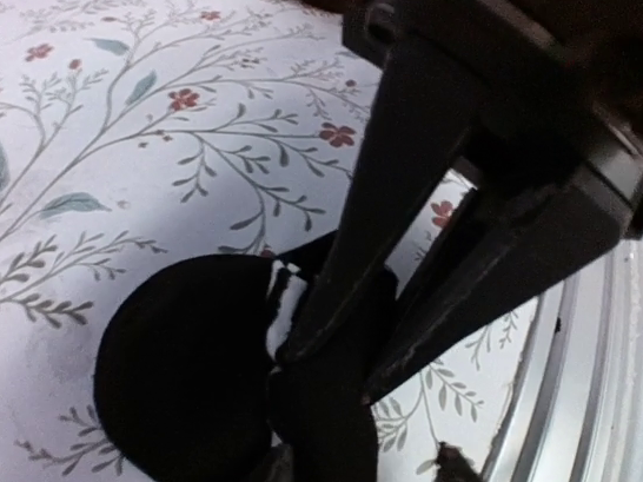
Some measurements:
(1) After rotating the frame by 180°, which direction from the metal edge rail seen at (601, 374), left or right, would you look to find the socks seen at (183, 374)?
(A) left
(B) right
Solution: B
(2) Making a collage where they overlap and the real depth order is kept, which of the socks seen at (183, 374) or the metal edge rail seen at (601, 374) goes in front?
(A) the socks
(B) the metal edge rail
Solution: A
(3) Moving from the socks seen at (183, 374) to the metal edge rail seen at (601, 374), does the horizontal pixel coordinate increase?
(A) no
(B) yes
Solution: B
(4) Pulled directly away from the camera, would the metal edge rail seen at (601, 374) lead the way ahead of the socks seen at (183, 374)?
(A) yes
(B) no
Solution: A
